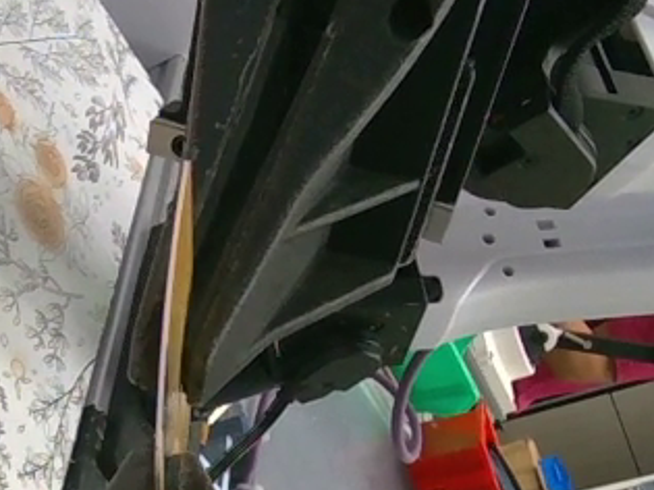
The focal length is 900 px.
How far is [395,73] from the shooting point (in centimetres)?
17.3

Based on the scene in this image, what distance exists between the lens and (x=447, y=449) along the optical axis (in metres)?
0.894

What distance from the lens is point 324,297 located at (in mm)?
198

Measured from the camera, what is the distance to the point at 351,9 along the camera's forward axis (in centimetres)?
17.6

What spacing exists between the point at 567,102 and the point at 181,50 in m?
0.471

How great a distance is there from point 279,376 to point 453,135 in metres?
0.246

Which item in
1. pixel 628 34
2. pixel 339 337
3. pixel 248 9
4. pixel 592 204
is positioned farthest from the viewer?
pixel 592 204

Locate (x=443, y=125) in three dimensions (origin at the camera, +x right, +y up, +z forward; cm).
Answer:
(2.4, 2.5, 20.5)

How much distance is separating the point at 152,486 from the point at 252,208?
0.202ft

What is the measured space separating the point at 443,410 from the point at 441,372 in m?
0.043

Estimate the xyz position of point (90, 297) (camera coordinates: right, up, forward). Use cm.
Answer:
(-12.3, -2.7, 45.2)

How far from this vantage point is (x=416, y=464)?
2.920 feet

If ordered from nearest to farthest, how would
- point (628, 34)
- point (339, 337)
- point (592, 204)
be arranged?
point (628, 34)
point (339, 337)
point (592, 204)

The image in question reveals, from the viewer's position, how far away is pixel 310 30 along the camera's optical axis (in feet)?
0.595

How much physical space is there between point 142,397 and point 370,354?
11.8cm

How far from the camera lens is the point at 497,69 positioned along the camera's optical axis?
8.43 inches

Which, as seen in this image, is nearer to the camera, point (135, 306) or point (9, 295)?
point (9, 295)

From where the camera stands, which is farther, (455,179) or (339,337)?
(339,337)

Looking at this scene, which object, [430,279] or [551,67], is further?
[430,279]

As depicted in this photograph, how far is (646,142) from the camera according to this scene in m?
0.346

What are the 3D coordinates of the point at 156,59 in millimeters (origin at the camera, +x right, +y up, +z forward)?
(-138, 147, 721)

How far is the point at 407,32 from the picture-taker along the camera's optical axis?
17.7cm

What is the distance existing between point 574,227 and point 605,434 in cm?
449.1
